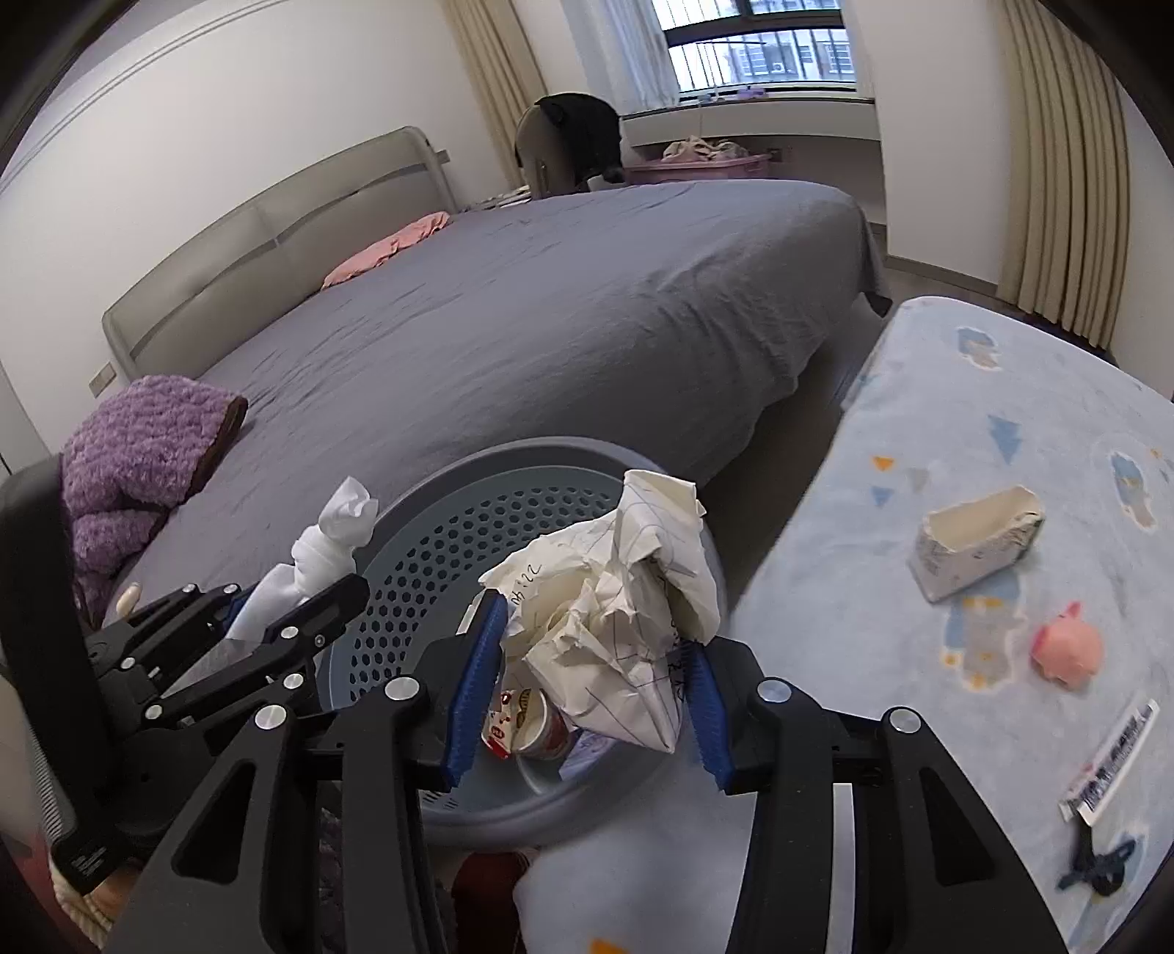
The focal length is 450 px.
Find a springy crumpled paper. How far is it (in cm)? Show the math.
Position in the image: (617, 610)
Edges: (559, 711), (647, 472)
Apparent size = √((647 - 559)² + (711 - 472)²) = 255 px
Actual size ≈ 6.7 cm
Distance from the camera = focal length × actual size / apparent size = 450 × 6.7 / 255 = 11.8 cm
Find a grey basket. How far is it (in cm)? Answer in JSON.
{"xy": [441, 544], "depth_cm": 35.6}
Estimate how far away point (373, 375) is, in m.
0.497
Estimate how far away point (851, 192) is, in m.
1.621
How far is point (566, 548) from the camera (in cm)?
12.6
